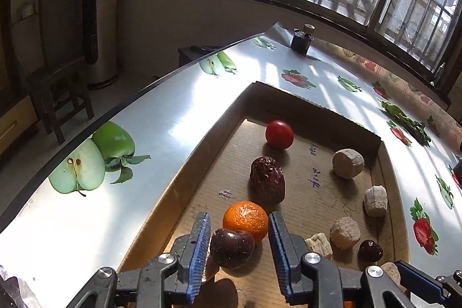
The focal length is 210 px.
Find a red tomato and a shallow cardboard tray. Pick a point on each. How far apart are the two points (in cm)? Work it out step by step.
Red tomato: pixel (279, 134), depth ≈ 22.0 cm
Shallow cardboard tray: pixel (185, 178), depth ≈ 15.4 cm
Difference in the image plane ≈ 9.2 cm
Depth difference = 22.0 − 15.4 = 6.6 cm
Total distance = √(difference in the image plane² + depth difference²) = √(9.2² + 6.6²) = 11.3 cm
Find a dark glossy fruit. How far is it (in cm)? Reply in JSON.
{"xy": [231, 247], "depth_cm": 10.5}
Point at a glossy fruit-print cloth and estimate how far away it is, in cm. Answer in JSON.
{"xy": [69, 233], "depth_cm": 11.8}
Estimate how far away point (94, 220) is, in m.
0.134
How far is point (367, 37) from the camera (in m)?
0.993
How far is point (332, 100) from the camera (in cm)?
38.3
